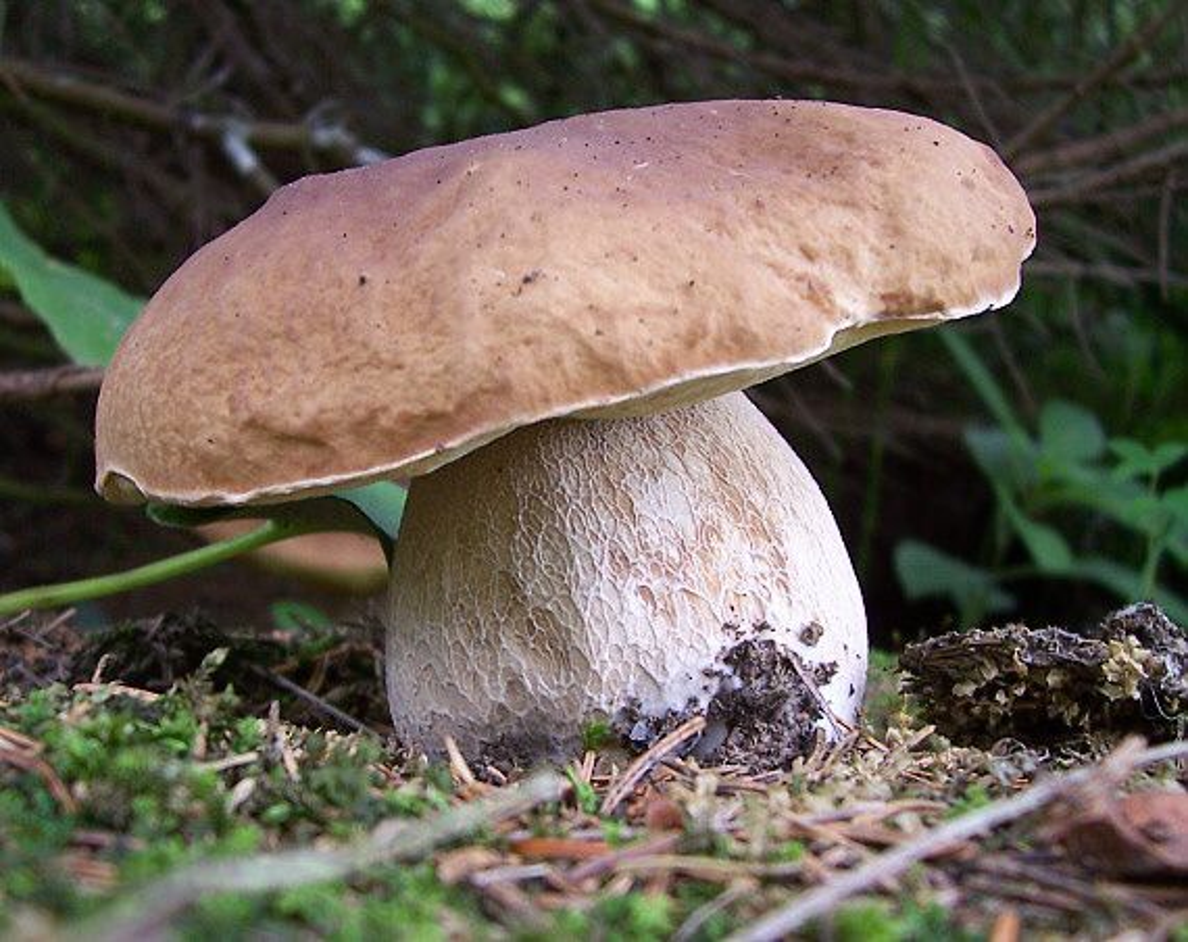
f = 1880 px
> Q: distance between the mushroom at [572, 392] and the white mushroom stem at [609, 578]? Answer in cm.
4.4
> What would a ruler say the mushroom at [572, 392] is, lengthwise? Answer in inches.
5.0
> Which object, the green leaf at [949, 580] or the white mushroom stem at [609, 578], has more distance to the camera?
green leaf
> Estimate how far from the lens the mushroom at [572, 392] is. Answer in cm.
23.7
